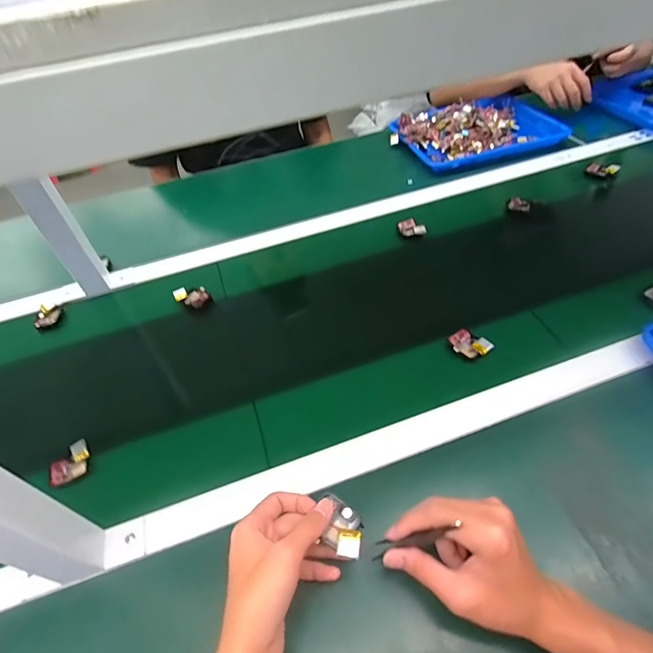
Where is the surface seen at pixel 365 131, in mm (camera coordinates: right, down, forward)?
(220, -1104, 2332)

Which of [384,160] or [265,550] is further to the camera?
[384,160]

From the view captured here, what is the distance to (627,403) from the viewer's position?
0.475 m

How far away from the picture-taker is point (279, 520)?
1.252 ft

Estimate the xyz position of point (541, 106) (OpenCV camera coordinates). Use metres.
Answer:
(0.486, -0.498, 0.934)

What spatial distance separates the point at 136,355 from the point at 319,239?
1.932ft

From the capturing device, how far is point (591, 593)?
36.7 centimetres

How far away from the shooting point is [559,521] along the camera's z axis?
1.339ft

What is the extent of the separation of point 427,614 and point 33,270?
1055mm

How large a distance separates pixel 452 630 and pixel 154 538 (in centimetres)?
29.8

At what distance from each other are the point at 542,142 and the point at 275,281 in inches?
30.14

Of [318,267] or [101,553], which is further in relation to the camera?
[318,267]

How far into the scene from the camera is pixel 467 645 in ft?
1.138

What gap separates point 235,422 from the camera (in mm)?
651

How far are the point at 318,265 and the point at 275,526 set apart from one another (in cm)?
92.1

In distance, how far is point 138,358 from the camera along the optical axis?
2.753 feet

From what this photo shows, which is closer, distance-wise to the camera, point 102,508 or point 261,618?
point 261,618

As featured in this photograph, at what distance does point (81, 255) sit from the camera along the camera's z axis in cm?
63.8

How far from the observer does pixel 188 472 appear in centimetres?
59.8

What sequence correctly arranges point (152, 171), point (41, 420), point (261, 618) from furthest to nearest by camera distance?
point (152, 171) > point (41, 420) > point (261, 618)

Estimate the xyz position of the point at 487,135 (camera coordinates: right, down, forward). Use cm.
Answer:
(34.0, -40.3, 87.0)

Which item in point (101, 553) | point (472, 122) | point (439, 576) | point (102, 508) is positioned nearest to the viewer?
point (439, 576)

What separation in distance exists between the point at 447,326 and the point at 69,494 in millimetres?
1054
